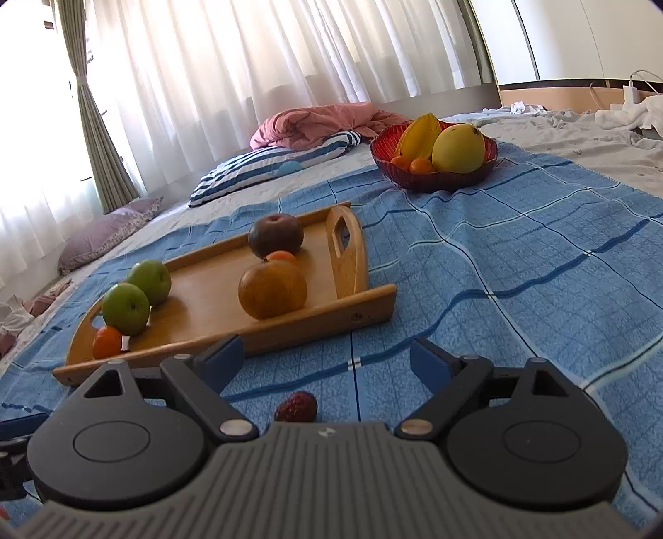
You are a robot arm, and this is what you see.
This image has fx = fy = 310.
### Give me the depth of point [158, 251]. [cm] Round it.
58 centimeters

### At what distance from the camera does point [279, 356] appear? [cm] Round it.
21 centimeters

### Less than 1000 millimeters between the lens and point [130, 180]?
no

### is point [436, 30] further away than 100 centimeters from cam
yes

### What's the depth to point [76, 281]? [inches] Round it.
31 inches

